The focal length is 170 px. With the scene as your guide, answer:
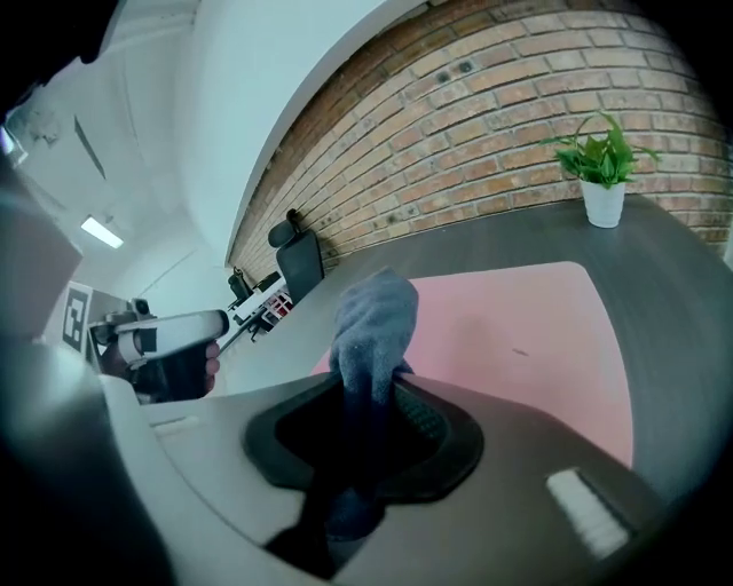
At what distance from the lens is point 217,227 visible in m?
1.778

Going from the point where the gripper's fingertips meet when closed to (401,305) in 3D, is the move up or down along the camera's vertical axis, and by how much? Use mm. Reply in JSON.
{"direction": "up", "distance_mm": 39}

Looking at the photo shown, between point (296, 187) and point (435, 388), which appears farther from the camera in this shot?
point (296, 187)

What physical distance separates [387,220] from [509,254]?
1.662 feet

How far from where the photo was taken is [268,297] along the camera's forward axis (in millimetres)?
1287

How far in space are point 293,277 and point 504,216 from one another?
116.0 centimetres

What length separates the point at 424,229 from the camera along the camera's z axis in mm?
641

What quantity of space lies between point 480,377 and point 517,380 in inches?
1.63

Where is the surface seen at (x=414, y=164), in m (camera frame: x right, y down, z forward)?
(0.164, -0.413, 0.505)

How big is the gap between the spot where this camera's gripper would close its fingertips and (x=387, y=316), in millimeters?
40

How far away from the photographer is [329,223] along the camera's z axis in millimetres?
906

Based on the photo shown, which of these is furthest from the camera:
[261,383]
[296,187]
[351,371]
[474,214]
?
[296,187]

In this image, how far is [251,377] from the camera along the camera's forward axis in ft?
1.320

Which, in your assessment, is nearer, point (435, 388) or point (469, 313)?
point (435, 388)

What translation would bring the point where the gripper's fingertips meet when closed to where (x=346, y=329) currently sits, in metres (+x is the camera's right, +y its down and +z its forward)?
(-0.006, -0.024, 0.005)

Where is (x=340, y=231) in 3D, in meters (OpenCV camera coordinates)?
(-0.135, -0.291, 0.903)

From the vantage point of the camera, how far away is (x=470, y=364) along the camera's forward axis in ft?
0.604

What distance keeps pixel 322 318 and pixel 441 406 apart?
44.8cm

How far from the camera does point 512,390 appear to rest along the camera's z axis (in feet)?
0.434

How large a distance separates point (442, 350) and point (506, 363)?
8.5 cm

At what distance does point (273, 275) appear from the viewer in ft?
5.251

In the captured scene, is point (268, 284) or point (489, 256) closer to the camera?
point (489, 256)

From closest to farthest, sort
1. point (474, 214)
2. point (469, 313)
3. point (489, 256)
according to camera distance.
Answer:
point (469, 313), point (489, 256), point (474, 214)

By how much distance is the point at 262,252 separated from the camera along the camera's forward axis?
1709mm

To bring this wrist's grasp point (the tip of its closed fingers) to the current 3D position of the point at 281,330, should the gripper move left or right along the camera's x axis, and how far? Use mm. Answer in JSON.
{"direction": "left", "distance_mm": 288}

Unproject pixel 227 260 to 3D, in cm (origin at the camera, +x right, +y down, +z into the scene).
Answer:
(-269.1, -49.4, 282.5)

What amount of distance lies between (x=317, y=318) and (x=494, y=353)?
43.5 centimetres
